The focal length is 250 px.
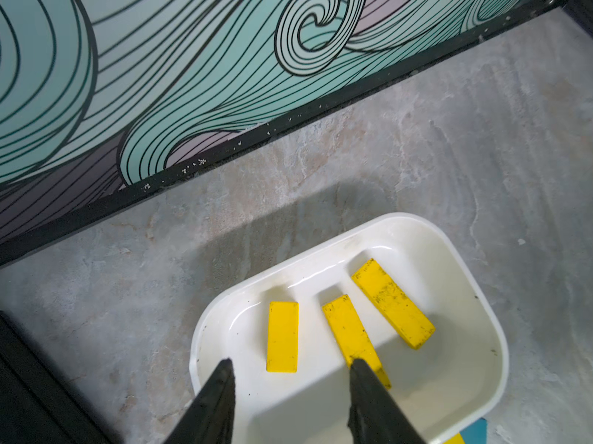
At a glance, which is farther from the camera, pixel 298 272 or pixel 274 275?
pixel 298 272

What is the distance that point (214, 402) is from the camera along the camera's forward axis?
0.071 meters

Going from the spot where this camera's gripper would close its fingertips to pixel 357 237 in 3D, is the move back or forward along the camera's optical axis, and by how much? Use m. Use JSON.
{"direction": "forward", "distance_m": 0.151}

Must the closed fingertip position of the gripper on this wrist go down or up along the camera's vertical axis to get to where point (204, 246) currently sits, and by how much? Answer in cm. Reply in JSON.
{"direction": "up", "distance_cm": 2.6}

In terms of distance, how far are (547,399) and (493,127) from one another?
0.303m

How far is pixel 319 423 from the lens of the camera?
23.7 centimetres

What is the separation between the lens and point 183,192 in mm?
300

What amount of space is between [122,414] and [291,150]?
0.318m

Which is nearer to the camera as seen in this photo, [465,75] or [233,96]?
[233,96]

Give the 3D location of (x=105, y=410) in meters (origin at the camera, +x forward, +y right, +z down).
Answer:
(0.234, -0.185, 0.171)

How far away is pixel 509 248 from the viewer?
29.9 cm

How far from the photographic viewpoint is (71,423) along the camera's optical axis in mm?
199

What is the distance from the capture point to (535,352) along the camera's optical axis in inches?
10.55

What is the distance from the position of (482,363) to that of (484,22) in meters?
0.494

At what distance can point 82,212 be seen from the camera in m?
0.302

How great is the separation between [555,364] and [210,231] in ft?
1.296

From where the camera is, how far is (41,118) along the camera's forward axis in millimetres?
214

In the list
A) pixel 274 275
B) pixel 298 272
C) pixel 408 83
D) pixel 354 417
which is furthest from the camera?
pixel 408 83

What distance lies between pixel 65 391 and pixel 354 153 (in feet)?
1.242

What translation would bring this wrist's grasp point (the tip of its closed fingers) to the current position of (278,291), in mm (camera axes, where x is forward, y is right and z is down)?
(171, -17, 17)

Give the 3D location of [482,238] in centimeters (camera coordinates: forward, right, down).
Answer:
(30.1, 22.0, 1.9)

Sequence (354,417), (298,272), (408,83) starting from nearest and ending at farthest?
(354,417) < (298,272) < (408,83)

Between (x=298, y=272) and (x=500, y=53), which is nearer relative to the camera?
(x=298, y=272)

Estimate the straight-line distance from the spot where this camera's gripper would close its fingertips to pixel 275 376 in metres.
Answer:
0.179

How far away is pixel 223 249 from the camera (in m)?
0.281

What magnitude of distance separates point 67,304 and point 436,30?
1.929 ft

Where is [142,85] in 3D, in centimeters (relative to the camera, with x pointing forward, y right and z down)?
(23.6, -14.7, -12.2)
